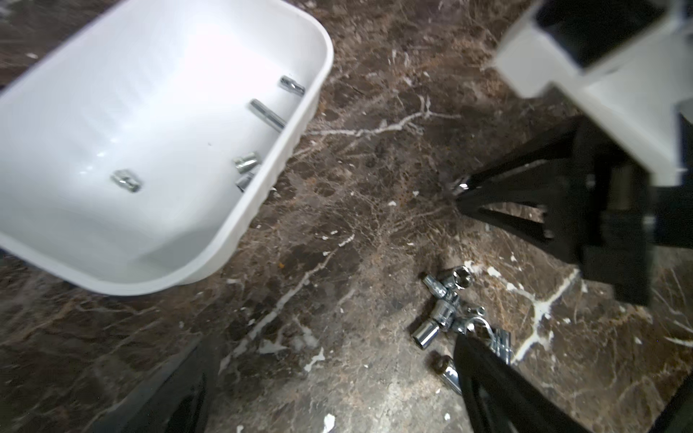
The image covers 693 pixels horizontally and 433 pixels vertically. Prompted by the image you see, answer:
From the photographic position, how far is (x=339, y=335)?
0.19m

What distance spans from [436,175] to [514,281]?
12.0 centimetres

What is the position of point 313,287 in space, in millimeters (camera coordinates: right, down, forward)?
(-22, 60, 202)

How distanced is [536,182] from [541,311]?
158 mm

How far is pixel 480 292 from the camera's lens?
0.733ft

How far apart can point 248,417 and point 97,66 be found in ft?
0.87

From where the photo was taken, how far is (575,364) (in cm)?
21.3

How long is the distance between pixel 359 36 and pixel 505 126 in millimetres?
214

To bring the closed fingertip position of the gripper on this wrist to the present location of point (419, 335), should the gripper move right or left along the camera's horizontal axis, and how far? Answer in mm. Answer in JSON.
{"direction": "right", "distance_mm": 62}

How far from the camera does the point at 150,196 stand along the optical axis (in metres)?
0.20

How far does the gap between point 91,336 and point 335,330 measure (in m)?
0.17

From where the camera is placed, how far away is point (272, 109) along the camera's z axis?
0.25 metres

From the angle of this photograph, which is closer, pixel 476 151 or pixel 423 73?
pixel 476 151

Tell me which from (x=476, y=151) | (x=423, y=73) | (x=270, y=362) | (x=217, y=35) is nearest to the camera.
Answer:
(x=270, y=362)

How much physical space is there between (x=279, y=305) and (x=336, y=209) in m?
0.09

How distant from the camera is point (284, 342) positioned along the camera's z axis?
0.18 metres

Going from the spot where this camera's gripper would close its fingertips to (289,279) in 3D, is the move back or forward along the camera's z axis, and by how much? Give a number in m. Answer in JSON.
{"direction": "forward", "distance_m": 0.106}

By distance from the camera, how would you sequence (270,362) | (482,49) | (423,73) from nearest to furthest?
(270,362), (423,73), (482,49)

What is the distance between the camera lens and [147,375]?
16.6 cm

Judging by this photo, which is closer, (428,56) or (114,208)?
(114,208)

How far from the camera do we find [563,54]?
0.09 meters

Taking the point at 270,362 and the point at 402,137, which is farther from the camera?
the point at 402,137

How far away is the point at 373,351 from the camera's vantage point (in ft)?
0.63

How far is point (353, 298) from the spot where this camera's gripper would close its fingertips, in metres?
0.11

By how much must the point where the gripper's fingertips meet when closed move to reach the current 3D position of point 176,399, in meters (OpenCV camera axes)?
(-0.047, 0.001, -0.025)

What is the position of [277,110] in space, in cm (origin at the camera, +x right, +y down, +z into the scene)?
(-6.5, -9.6, 25.1)

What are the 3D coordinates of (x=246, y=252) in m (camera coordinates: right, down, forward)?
(-0.078, 0.033, 0.203)
